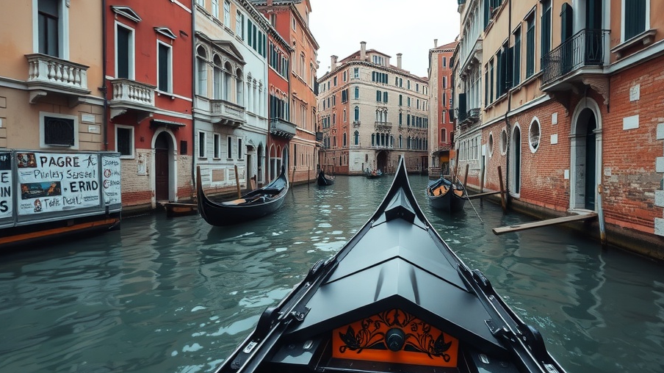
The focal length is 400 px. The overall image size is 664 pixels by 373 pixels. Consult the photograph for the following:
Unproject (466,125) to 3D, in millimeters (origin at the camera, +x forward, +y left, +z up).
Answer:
(16081, -5373, 2442)

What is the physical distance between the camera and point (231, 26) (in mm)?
13323

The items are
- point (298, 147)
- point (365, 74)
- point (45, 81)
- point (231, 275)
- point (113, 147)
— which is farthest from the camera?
point (365, 74)

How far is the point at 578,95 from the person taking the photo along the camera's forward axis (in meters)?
6.16

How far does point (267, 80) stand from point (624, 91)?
13.6m

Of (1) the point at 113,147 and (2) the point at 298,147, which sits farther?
(2) the point at 298,147

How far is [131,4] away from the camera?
8704 millimetres

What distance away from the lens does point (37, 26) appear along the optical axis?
666 cm

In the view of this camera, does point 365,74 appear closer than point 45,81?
No

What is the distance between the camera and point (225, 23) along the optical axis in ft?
42.1

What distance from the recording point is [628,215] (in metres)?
4.92

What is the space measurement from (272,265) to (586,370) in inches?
133

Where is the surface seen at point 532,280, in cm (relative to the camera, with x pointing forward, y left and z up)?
(418, -209, -98)

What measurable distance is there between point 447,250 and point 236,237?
13.8 ft

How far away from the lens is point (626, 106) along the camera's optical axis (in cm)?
498

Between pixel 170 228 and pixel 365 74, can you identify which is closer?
pixel 170 228

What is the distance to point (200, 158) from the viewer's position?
37.1 ft

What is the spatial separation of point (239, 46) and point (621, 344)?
539 inches

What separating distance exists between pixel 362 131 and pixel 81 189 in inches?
1211

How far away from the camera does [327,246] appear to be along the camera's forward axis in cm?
608

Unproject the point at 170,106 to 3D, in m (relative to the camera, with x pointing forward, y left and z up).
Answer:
(10.05, 3.98, 1.97)

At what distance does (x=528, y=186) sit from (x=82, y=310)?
8.11 m

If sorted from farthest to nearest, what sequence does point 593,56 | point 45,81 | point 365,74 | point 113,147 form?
point 365,74 > point 113,147 > point 45,81 > point 593,56
